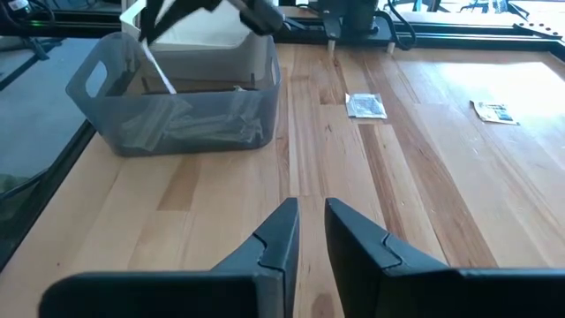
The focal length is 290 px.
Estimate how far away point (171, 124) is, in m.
0.288
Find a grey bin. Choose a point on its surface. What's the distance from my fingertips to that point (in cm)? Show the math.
Where the fingertips would meet: at (315, 209), depth ≈ 10.9 cm
Grey bin: at (216, 117), depth ≈ 28.8 cm
Ahead = object depth − fingertip depth = 28.8 − 10.9 = 17.9 cm
Right of the fingertips ≈ -8.2 cm
Down from the fingertips ≈ -6.1 cm
Total distance = √(ahead² + right² + down²) = √(17.9² + (-8.2)² + (-6.1)²) = 20.6 cm
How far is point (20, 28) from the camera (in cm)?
48.7
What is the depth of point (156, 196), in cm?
27.4
